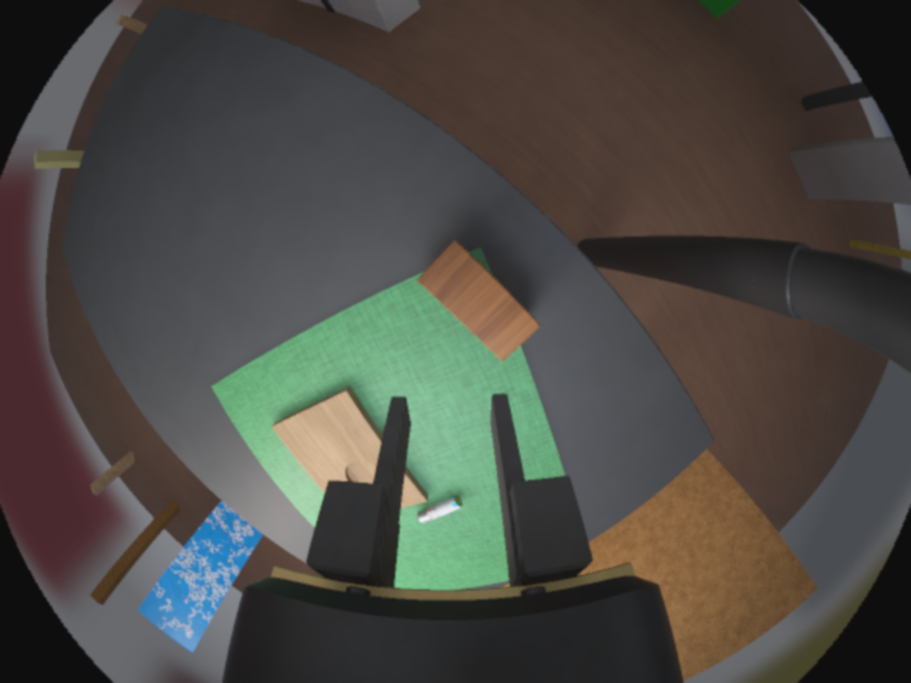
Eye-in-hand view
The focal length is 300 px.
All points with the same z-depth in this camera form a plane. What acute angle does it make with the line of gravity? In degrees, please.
approximately 72 degrees
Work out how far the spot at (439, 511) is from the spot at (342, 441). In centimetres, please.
approximately 12.0 centimetres
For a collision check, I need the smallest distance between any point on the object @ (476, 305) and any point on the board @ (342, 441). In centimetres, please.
approximately 11.4 centimetres
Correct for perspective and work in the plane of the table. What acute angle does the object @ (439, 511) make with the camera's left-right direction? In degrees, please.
approximately 38 degrees
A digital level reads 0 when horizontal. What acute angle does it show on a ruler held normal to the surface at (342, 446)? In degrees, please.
approximately 90 degrees
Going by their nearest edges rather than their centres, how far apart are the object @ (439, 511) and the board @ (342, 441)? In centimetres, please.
approximately 1.1 centimetres
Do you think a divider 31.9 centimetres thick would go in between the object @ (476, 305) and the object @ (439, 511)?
no
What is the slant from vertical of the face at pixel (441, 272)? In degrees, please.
approximately 90 degrees
